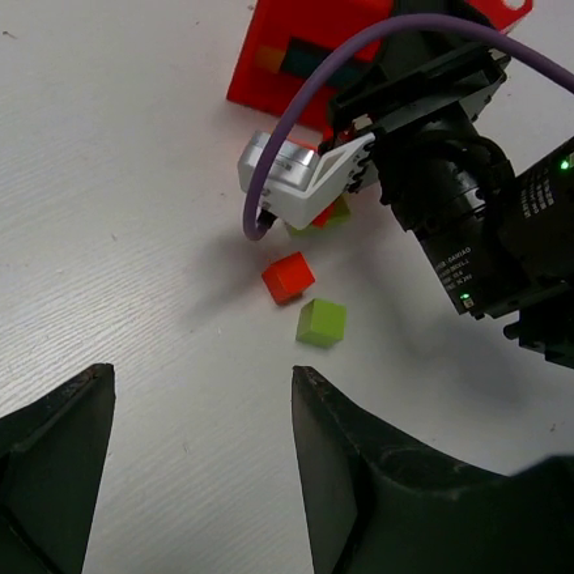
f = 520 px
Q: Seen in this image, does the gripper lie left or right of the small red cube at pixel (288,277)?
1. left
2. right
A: 1
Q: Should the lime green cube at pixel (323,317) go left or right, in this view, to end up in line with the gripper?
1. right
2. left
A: 2
